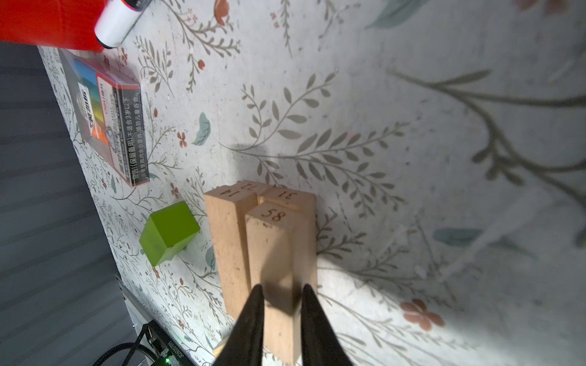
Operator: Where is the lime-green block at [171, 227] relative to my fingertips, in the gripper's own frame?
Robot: 87 mm to the left / 21 mm down / 71 mm forward
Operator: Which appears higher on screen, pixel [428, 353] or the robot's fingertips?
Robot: the robot's fingertips
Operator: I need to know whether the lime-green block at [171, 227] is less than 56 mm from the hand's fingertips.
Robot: no
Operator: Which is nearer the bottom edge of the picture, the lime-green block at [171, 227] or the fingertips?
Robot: the fingertips
